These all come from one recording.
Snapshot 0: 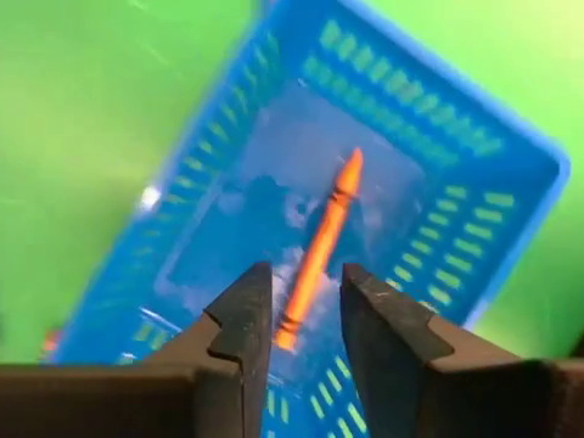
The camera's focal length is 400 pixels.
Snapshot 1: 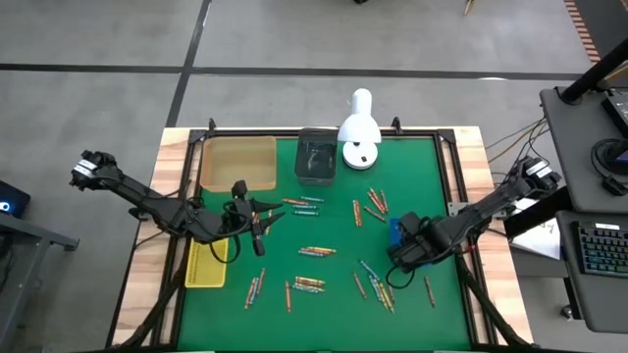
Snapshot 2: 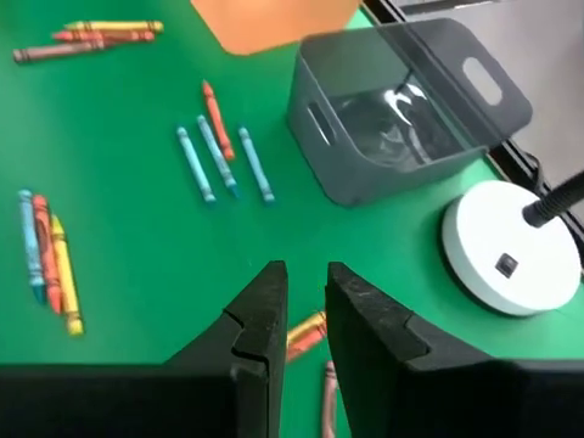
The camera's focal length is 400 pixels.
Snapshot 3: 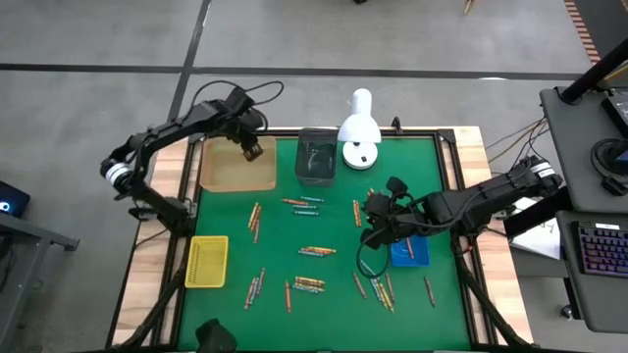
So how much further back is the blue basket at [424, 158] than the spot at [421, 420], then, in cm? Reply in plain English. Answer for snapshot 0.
11.4 centimetres, approximately.
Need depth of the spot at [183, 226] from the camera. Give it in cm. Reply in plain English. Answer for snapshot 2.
Roughly 31.9 centimetres.
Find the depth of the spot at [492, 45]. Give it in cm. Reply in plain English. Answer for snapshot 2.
The camera is 208.5 centimetres from the spot at [492, 45].
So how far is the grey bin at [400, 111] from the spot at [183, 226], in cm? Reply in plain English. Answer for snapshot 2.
About 26.9 centimetres apart.
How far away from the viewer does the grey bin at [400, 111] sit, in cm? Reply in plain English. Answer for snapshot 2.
It's about 43.7 centimetres away.
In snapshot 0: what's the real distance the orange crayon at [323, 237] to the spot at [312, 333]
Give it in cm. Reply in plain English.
Approximately 4.6 centimetres.
